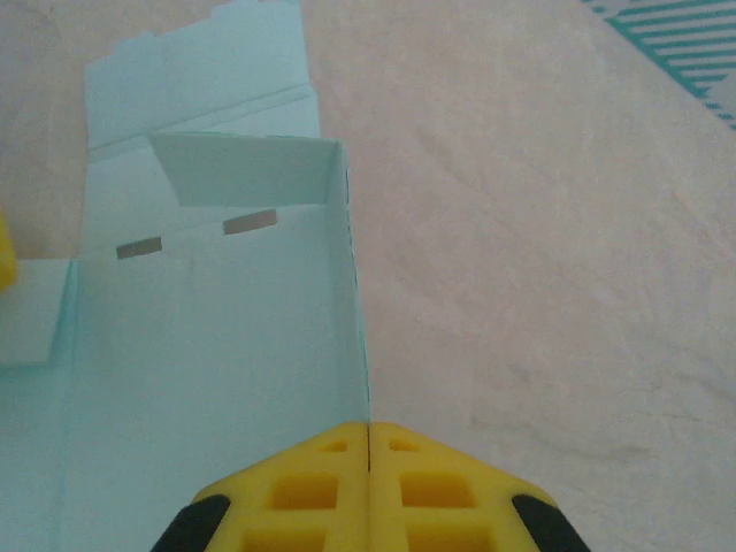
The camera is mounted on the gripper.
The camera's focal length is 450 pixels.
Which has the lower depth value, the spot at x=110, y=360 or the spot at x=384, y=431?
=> spot at x=384, y=431
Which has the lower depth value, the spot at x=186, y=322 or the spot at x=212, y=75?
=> spot at x=186, y=322
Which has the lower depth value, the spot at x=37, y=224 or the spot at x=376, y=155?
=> spot at x=37, y=224
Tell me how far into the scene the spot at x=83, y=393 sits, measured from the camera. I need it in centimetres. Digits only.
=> 15.3
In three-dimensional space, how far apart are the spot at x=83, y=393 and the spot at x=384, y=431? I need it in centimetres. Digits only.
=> 12.1
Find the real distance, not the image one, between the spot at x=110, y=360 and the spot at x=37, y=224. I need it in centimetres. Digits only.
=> 6.2
